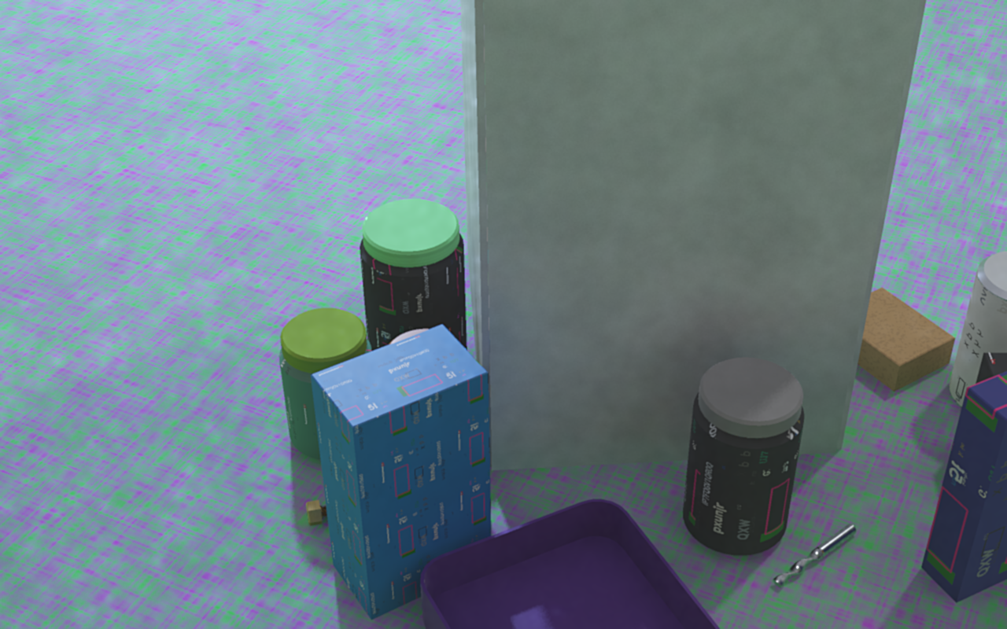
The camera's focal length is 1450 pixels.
The box at (901, 342) is at a depth of 115.5 cm.
The jar at (743, 456) has a depth from the camera of 95.0 cm.
Judging by eye, the spot at pixel (815, 43) is 87.9 cm from the camera.
